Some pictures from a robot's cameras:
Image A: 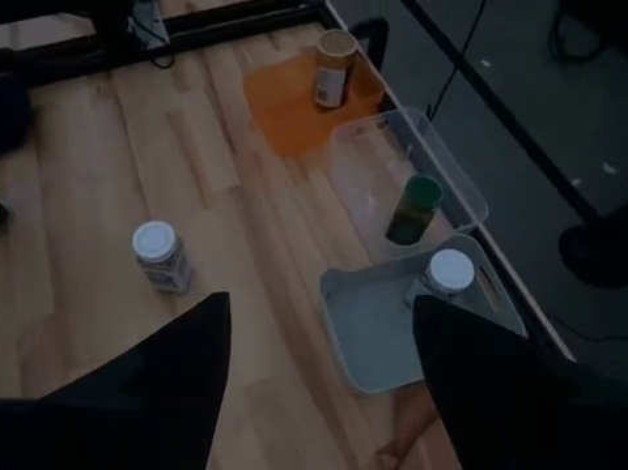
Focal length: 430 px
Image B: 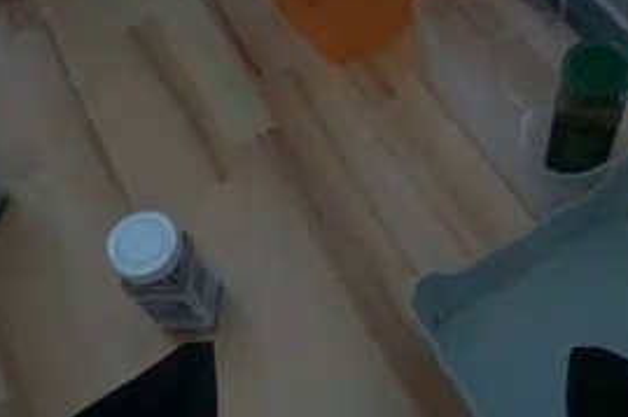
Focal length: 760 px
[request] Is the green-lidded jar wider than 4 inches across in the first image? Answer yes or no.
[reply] no
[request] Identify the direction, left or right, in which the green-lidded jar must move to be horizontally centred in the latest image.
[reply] left
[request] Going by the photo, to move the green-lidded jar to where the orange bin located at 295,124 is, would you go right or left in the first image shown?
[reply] left
